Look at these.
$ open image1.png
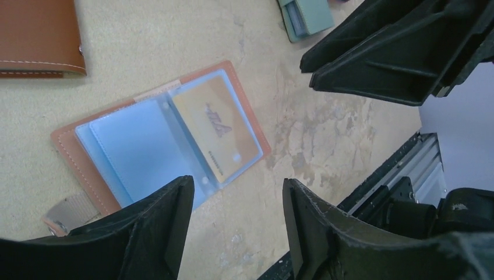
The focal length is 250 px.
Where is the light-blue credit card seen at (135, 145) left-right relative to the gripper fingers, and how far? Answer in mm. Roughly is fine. left: 76 mm
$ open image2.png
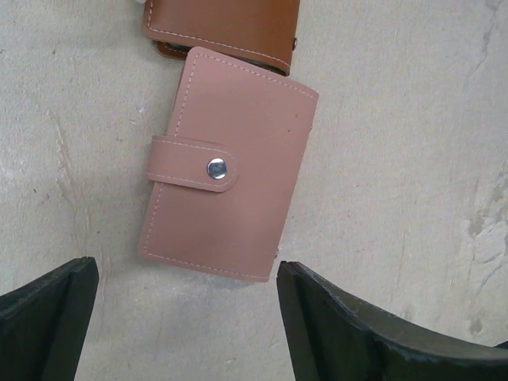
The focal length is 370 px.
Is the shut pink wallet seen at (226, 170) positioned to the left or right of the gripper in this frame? right
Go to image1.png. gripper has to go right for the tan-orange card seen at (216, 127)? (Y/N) N
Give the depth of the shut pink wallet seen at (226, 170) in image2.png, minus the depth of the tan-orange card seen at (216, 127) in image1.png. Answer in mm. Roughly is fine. -52 mm
